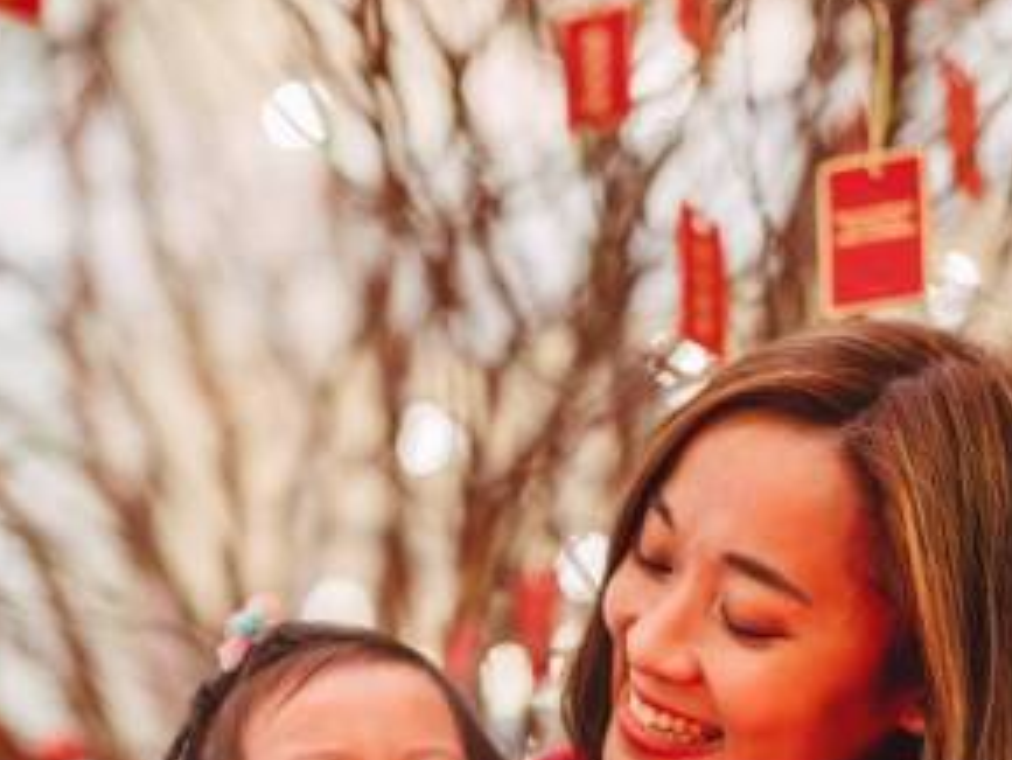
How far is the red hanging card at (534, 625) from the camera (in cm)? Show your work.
Edges: (545, 568), (537, 681)
Actual span ≈ 11.9 cm
Span in the image = √((545 − 537)² + (681 − 568)²) = 113 px
Focal length ≈ 2310 px
Depth = focal length × actual span / span in the image = 2310 × 11.9 / 113 = 243.3 cm
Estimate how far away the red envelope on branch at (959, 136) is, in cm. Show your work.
Edges: (957, 60), (969, 197)
Actual span ≈ 13.9 cm
Span in the image = √((969 − 957)² + (197 − 60)²) = 138 px
Depth = focal length × actual span / span in the image = 2310 × 13.9 / 138 = 232.7 cm
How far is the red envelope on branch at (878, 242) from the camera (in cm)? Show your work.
Edges: (872, 152), (872, 309)
Actual span ≈ 13.4 cm
Span in the image = 309 − 152 = 157 px
Depth = focal length × actual span / span in the image = 2310 × 13.4 / 157 = 197.2 cm
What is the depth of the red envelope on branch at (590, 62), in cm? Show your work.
Edges: (596, 8), (596, 134)
Actual span ≈ 12.9 cm
Span in the image = 134 − 8 = 126 px
Depth = focal length × actual span / span in the image = 2310 × 12.9 / 126 = 236.5 cm
